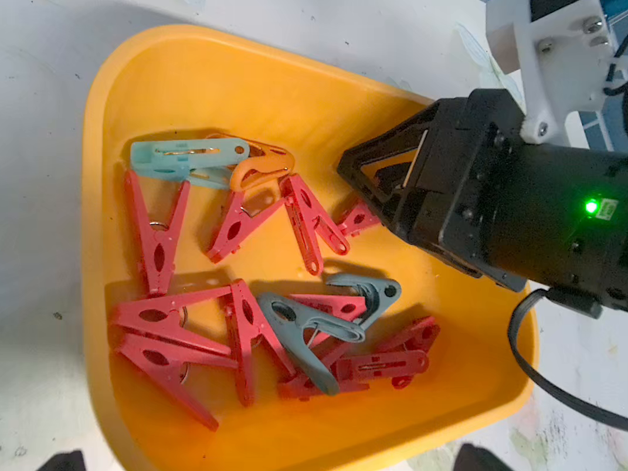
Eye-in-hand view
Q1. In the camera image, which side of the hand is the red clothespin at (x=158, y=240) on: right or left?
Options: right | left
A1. left

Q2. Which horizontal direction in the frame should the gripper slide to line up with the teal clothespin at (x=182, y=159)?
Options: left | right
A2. left

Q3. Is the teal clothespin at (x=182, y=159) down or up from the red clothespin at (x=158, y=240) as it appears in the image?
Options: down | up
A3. up

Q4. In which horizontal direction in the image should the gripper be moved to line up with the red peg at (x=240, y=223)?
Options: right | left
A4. left

